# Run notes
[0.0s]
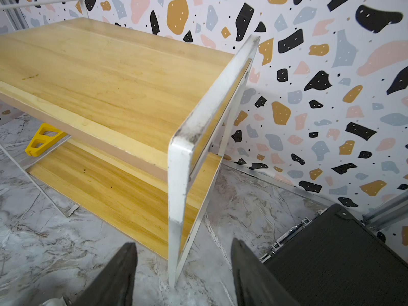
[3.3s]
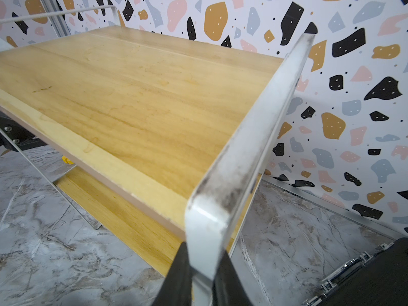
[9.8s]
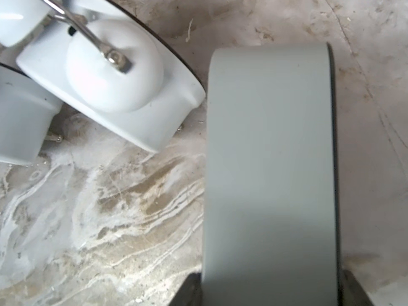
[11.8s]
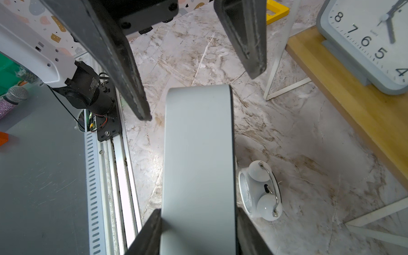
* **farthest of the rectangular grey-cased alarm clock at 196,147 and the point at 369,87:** point at 369,87
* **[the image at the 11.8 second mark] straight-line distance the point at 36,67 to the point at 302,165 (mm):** 566
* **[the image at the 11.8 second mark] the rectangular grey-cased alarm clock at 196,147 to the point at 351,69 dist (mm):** 258
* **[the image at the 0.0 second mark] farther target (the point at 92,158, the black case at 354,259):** black case at 354,259
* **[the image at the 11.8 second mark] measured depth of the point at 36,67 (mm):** 286
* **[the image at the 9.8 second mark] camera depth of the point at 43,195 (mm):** 241
